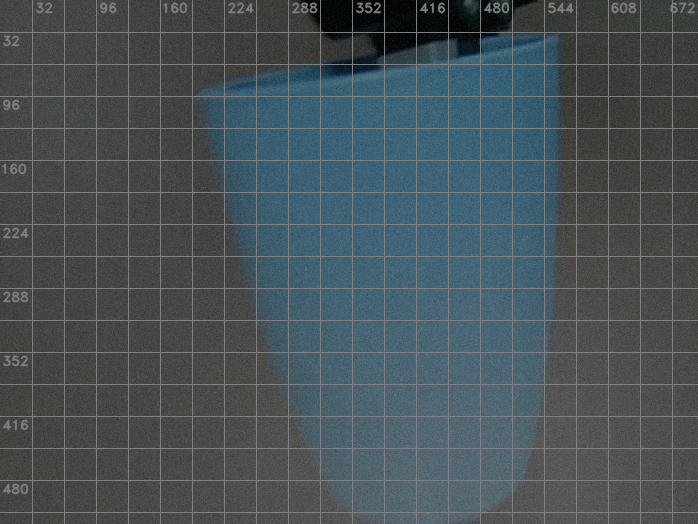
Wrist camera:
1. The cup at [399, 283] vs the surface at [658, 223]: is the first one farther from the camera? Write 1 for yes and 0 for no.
0
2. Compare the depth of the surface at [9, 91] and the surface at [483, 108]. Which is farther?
the surface at [9, 91]
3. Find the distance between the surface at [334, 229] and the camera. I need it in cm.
19.1 cm
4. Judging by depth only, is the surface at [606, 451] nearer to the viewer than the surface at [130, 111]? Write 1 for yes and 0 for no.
1
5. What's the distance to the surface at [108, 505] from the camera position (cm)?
45.0 cm
